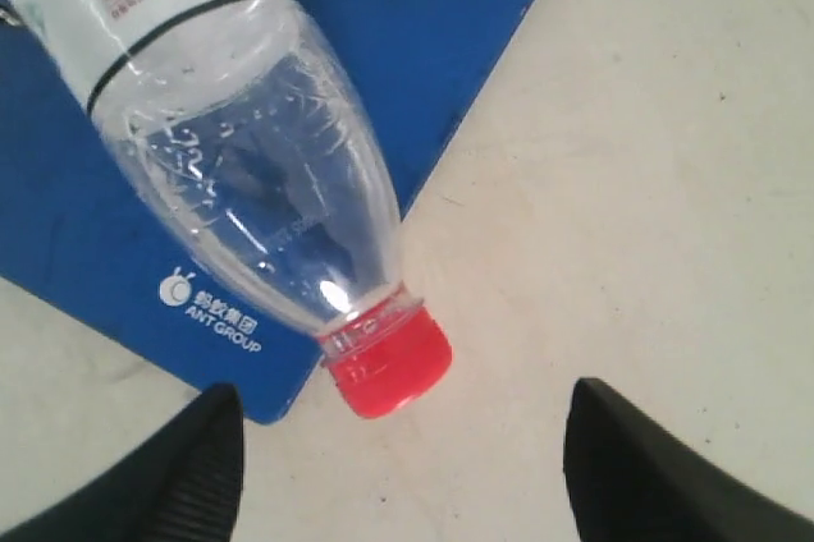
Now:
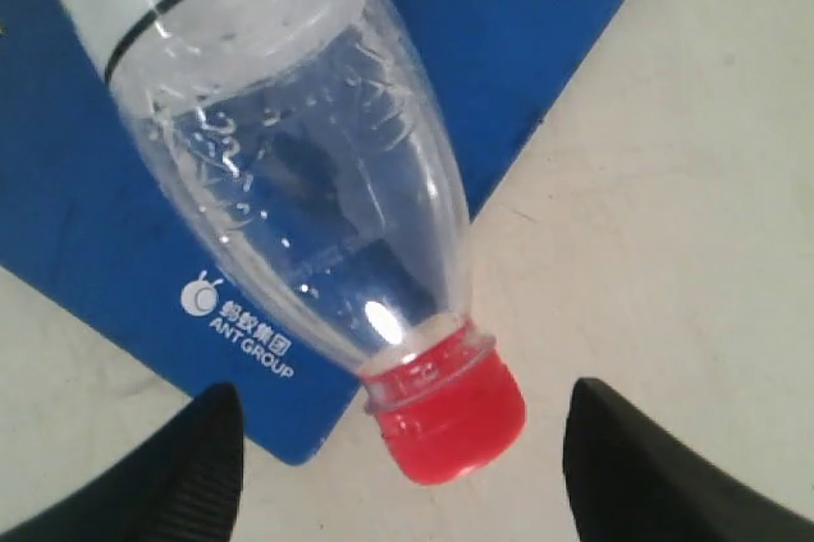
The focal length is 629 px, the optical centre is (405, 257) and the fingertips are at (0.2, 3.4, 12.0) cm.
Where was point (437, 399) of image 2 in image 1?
[376, 346]
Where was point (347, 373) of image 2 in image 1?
[304, 337]
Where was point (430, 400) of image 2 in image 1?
[371, 348]
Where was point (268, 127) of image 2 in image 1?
[224, 138]
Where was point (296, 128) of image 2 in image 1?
[248, 138]
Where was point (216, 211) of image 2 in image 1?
[186, 213]
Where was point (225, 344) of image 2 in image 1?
[200, 328]
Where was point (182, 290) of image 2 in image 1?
[159, 285]
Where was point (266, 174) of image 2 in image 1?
[226, 179]
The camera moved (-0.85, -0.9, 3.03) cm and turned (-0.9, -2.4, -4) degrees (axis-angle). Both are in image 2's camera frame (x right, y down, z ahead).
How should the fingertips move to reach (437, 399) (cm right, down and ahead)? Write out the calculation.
In image 1: (376, 346)
Lens distortion: small
Without the rotation = (376, 346) rotated by (0.9, 2.4, 4) degrees = (397, 335)
Shift in y = 335 − 399 = -64 px
Pixels from centre = 335 − 257 = 78 px
Depth = (focal length × move down − pixels from centre × move ahead) ÷ shift = (629 × (-0.9) − 78 × 3.03) ÷ (-64) = (-566.1 − 236.34) ÷ (-64) = -802.44 ÷ (-64) = 12.5 cm
Right of the camera = (x − centre x) × depth ÷ focal length = (437 − 405) × 12.5 ÷ 629 = 0.6 cm
Down from the camera = (y − centre y) × depth ÷ focal length = (399 − 257) × 12.5 ÷ 629 = 2.8 cm
From the fingertips = (right, down, depth) − fingertips = (0.6, 2.8, 12.5) − (0.2, 3.4, 12.0) = (0.4, -0.6, 0.5) cm
Between the fingers? maybe
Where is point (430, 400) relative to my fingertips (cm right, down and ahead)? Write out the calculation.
In image 1: (371, 348)
Lens distortion: small
Without the rotation = (371, 348) rotated by (0.9, 2.4, 4) degrees = (392, 336)
Shift in y = 336 − 400 = -64 px
Pixels from centre = 336 − 257 = 79 px
Depth = (focal length × move down − pixels from centre × move ahead) ÷ shift = (629 × (-0.9) − 79 × 3.03) ÷ (-64) = (-566.1 − 239.37) ÷ (-64) = -805.47 ÷ (-64) = 12.6 cm
Right of the camera = (x − centre x) × depth ÷ focal length = (430 − 405) × 12.6 ÷ 629 = 0.5 cm
Down from the camera = (y − centre y) × depth ÷ focal length = (400 − 257) × 12.6 ÷ 629 = 2.9 cm
From the fingertips = (right, down, depth) − fingertips = (0.5, 2.9, 12.6) − (0.2, 3.4, 12.0) = (0.3, -0.5, 0.6) cm
Between the fingers? maybe
